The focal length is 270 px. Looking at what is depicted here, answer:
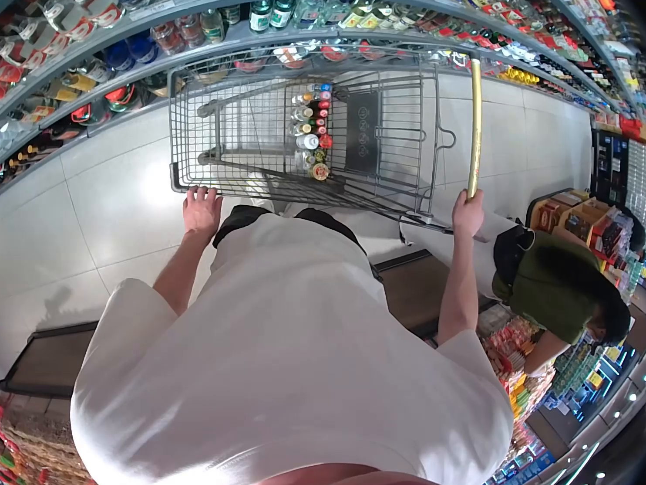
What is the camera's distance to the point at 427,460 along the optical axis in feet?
0.478

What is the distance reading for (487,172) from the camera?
162.4 centimetres

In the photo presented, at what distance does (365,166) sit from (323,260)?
0.531m

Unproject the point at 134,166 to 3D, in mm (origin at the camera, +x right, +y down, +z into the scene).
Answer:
(-971, -411, 1107)

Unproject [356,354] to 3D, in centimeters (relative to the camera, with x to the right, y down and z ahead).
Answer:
(3.5, 10.8, 24.4)

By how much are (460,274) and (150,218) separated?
1.384m

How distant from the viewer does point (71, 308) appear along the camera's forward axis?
1154mm

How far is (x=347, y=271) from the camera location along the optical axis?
18.35 inches

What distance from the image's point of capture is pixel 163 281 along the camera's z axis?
40.3 centimetres

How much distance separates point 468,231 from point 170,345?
641 mm

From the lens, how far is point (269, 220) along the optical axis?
0.566 m

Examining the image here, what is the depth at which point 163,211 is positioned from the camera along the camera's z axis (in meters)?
1.206

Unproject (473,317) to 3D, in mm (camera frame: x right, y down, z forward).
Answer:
(299, 142, 450)

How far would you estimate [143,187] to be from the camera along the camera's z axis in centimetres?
114.3

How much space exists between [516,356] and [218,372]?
4.037 feet

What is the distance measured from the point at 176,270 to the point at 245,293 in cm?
24.3

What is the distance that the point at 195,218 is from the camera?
1.958 ft
